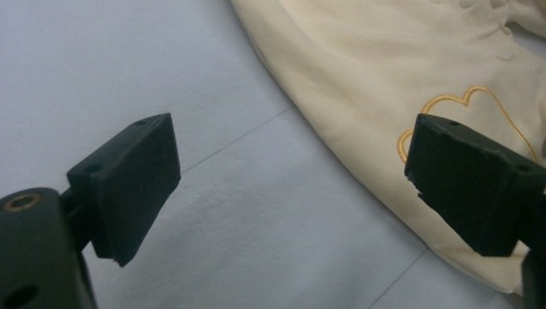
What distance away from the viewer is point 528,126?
0.132 meters

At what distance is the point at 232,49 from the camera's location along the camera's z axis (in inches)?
6.60

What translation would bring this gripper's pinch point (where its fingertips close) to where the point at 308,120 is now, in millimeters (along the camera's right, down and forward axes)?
(13, -13, 37)

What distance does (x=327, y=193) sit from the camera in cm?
13.2

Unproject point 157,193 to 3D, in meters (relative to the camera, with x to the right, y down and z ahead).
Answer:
(-0.036, 0.012, 0.086)

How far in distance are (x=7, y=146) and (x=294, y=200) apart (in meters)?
0.138

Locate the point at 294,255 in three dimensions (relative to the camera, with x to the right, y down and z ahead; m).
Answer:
(0.009, 0.043, 0.118)

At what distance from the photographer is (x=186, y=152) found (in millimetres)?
136

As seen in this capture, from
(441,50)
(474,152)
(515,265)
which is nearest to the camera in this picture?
(474,152)

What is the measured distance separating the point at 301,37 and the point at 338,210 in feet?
0.303

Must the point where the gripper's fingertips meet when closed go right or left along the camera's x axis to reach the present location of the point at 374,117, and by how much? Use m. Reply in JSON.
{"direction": "right", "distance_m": 0.044}

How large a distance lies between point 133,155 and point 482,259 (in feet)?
0.433

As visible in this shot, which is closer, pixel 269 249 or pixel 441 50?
pixel 269 249

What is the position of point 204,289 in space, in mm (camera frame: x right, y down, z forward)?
(-27, 53, 111)

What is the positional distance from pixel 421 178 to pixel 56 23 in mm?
212

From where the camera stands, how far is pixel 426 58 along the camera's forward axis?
148 millimetres

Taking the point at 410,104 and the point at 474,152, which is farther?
the point at 410,104

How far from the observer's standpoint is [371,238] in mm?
124

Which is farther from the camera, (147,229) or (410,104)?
(410,104)

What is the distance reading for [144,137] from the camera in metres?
0.080

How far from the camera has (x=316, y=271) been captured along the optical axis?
116 mm

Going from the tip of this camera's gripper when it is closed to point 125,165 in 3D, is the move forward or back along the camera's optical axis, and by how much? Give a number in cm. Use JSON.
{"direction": "back", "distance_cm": 3.7}

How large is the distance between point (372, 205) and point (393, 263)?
2.6 centimetres

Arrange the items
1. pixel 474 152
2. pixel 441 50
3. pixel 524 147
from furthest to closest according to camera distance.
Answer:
1. pixel 441 50
2. pixel 524 147
3. pixel 474 152

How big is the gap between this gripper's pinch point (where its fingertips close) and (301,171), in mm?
32

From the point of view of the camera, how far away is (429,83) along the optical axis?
0.141 m

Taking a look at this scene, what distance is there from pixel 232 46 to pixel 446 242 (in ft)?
0.493
